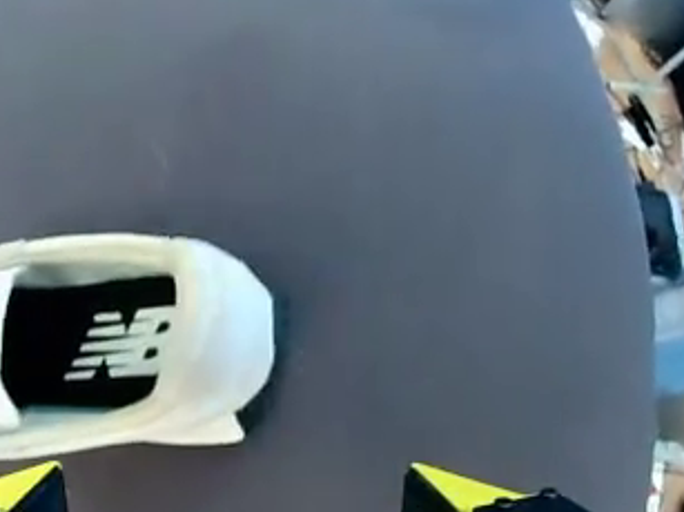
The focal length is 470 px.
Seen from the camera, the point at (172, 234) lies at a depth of 243 millimeters.
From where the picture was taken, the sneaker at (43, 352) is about 172 millimeters away.
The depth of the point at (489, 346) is 263 millimeters.
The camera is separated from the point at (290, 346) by 240 millimeters.
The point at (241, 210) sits 254 millimeters from the camera.
